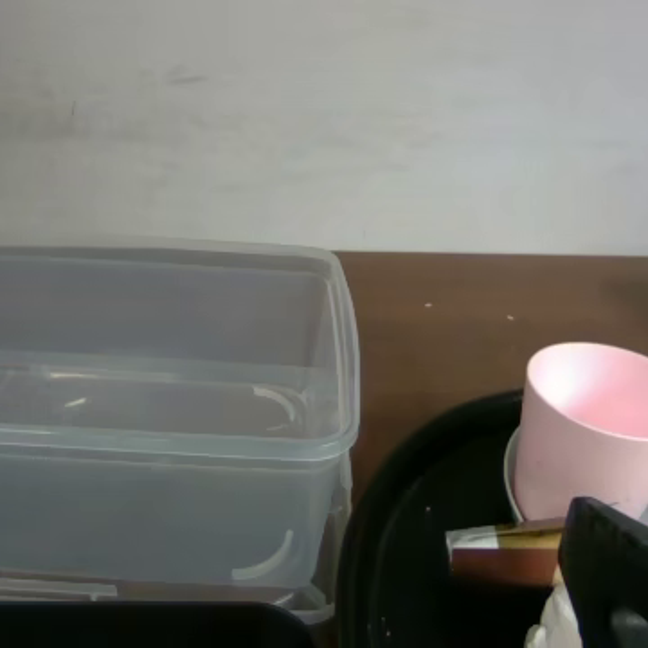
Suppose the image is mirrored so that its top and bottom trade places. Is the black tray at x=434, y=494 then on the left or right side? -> Right.
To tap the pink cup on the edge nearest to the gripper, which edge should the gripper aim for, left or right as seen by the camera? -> Left.
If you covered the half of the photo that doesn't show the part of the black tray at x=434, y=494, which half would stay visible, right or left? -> Right.
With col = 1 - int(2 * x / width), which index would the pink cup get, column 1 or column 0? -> Column 0.
